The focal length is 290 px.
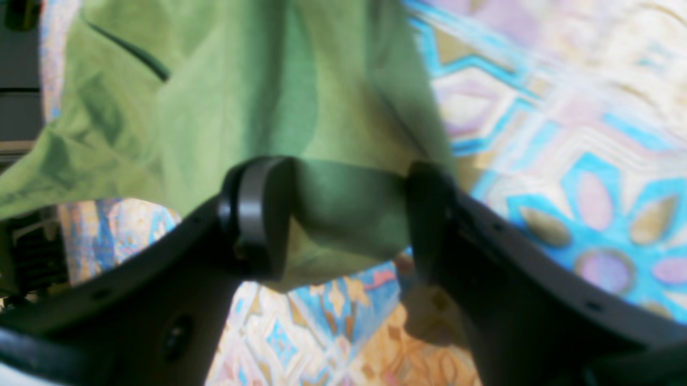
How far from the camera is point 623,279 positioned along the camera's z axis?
0.09m

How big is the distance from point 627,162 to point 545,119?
27 mm

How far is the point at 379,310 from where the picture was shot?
15.2cm

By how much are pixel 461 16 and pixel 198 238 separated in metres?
0.12

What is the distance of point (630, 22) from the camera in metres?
0.09

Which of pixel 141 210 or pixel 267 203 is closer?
pixel 267 203

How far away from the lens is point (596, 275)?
97mm

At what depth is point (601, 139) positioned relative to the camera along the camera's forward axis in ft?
0.31

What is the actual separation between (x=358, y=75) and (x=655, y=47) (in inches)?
3.56

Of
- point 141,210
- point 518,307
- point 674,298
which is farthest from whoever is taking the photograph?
point 141,210

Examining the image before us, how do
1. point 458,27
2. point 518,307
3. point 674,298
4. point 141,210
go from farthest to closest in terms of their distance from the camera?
point 141,210 → point 458,27 → point 674,298 → point 518,307

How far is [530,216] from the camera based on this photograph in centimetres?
10.7

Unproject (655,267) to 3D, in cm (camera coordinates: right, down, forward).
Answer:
(9.5, 2.3, 8.9)

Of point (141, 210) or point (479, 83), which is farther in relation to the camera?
point (141, 210)

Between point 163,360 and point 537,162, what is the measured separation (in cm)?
12.5

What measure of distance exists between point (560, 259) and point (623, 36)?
0.240 feet

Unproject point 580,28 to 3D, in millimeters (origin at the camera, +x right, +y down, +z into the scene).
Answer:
(76, -54, 94)

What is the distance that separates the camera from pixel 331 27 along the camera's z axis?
4.62 inches

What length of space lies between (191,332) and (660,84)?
0.15 metres

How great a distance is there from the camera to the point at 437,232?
0.08 meters

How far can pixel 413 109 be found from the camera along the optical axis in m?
0.11

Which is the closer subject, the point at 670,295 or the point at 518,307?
the point at 518,307

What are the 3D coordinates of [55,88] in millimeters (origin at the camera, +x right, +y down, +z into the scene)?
(-511, -186, 513)
